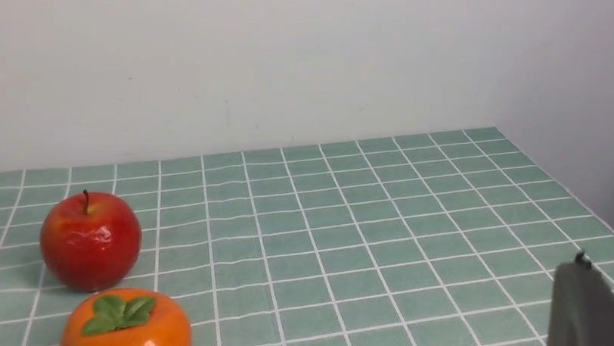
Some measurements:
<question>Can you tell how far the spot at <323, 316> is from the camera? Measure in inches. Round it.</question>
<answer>22 in, roughly.</answer>
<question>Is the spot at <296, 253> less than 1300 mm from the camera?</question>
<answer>yep</answer>
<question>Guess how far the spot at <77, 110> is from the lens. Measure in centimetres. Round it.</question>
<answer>80 cm or so.</answer>
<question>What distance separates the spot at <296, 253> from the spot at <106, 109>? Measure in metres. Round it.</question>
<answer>Somewhere around 0.32 m.</answer>
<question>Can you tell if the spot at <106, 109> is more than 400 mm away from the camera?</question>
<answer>yep</answer>
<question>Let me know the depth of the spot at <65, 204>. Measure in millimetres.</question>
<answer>Estimated at 596 mm.</answer>
